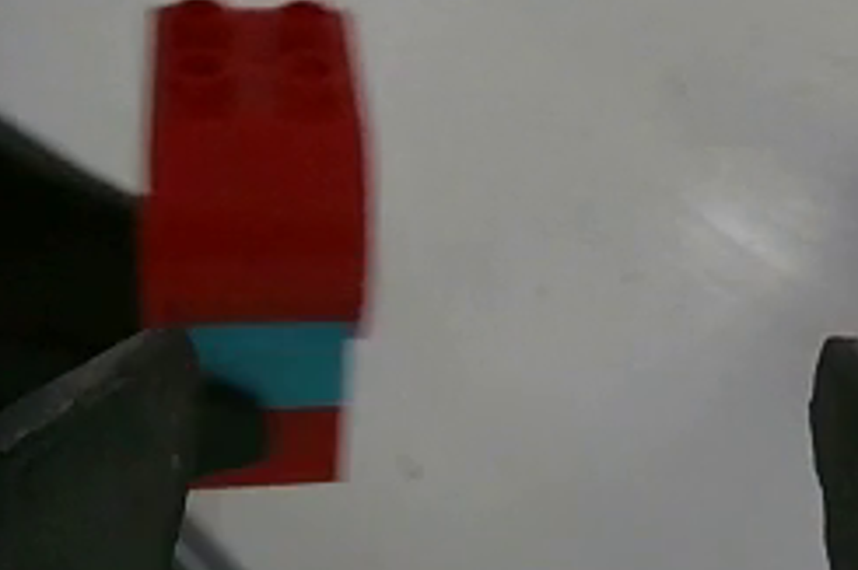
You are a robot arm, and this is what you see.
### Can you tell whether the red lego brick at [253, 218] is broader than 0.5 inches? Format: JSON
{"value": true}

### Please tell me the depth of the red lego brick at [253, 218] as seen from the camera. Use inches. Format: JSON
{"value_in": 7.7}

